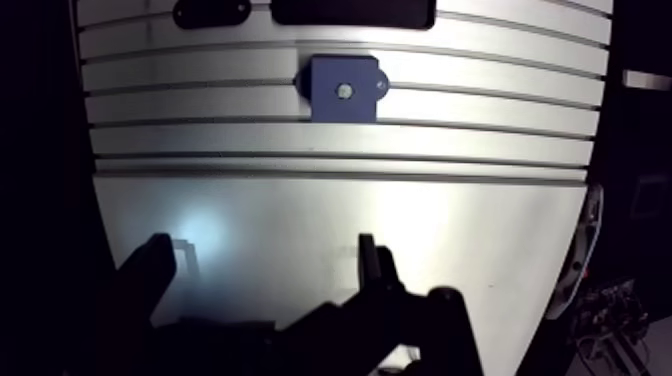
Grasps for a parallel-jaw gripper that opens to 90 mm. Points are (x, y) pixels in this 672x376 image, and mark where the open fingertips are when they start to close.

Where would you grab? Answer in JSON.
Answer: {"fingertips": [[305, 86], [381, 88]]}

